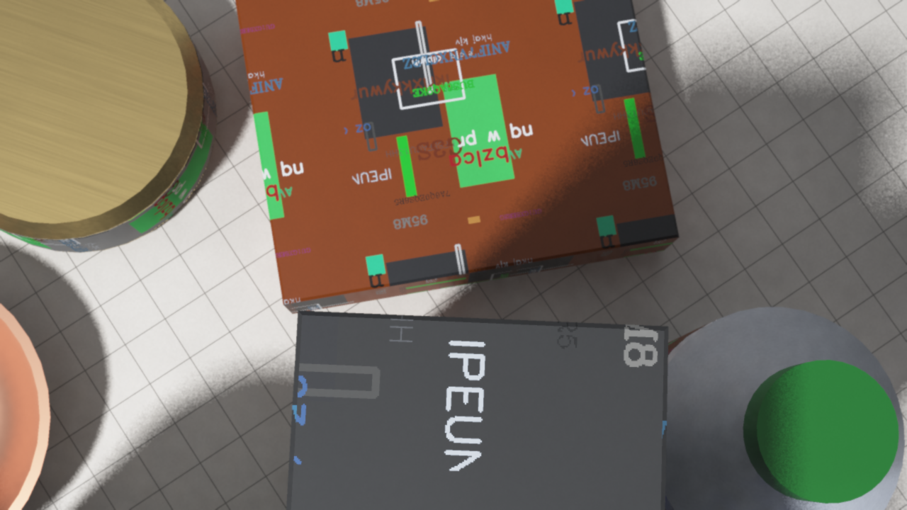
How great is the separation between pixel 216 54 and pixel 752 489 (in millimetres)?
230

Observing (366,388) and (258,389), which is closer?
(366,388)

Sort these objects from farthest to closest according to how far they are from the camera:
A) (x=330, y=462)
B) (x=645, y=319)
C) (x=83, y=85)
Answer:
(x=645, y=319)
(x=83, y=85)
(x=330, y=462)

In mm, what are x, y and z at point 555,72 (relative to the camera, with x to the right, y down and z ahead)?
(31, -55, 419)

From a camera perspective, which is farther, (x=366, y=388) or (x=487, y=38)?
(x=487, y=38)

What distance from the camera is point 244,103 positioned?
446mm

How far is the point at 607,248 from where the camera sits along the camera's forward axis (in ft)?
1.351

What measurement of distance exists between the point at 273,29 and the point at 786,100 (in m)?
0.165

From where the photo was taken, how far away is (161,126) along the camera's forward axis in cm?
40.8

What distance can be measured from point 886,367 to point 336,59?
0.196 metres

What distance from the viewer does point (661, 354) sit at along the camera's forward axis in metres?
0.217

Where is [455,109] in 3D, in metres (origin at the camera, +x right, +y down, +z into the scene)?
(0.001, -0.044, 0.417)

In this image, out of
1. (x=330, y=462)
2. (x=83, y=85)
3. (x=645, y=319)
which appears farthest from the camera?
(x=645, y=319)

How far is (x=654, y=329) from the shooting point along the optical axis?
21.7 cm

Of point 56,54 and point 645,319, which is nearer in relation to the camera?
point 56,54

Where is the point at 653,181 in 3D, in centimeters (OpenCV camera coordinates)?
(6.0, -2.2, 41.4)

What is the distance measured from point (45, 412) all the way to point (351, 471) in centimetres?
21.5

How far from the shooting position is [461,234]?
0.411 metres

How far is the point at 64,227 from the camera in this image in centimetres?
40.5

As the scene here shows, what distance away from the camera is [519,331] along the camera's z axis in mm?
217

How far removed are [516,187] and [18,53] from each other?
153 millimetres

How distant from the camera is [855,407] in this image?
0.293m

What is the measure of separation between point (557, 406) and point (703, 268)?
0.234 m
